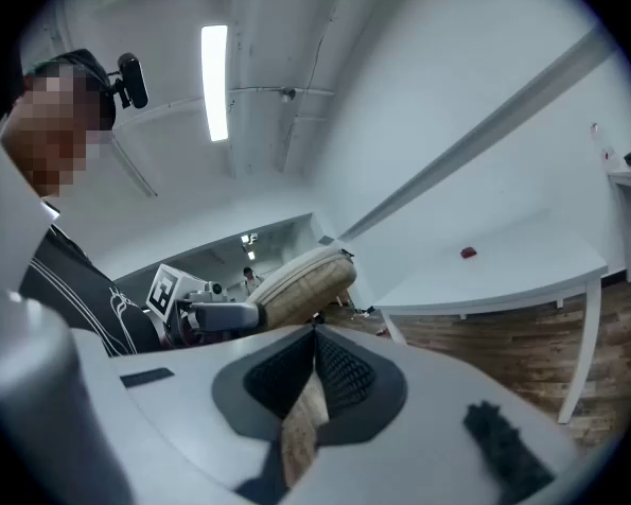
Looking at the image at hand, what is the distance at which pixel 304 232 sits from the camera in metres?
4.04

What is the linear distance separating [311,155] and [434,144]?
6.438ft

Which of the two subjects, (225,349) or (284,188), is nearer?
(225,349)

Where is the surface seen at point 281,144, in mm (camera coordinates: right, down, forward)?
(-548, -1725, 2234)

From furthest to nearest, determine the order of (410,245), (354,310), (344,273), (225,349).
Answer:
1. (354,310)
2. (410,245)
3. (344,273)
4. (225,349)

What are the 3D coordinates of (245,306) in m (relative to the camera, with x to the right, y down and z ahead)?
(-0.072, 0.056, 0.155)

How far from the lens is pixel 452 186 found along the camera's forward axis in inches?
40.73

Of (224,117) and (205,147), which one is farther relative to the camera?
(205,147)

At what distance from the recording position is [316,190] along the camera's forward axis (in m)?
2.70

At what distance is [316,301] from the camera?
163 mm

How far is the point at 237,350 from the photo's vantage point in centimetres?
7.1

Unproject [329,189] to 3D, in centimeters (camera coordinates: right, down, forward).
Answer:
(21.5, -98.3, 237.7)

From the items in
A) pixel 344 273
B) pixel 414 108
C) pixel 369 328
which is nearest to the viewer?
pixel 344 273

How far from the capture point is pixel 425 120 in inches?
34.68

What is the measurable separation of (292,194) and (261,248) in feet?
9.88

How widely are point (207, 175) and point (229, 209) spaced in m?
0.80

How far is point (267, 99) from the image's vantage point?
1.45 meters

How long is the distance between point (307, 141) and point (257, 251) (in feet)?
12.71

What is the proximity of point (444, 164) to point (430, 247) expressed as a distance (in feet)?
2.64

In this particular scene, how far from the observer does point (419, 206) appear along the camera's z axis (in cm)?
138.5

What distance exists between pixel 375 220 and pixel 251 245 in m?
4.24

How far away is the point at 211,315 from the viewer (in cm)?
14.6

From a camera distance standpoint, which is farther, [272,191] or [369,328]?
[272,191]
